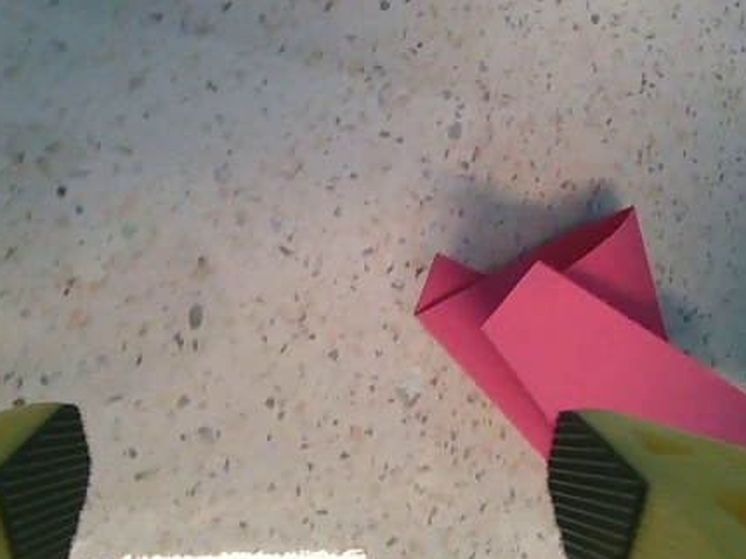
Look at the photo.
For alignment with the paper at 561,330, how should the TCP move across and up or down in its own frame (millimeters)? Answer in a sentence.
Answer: To center the paper at 561,330 on the tool axis, the gripper moves 61 millimeters right and 36 millimeters down.
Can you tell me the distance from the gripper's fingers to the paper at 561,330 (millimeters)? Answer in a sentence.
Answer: From the fingertips, the distance to the paper at 561,330 comes to 100 millimeters.
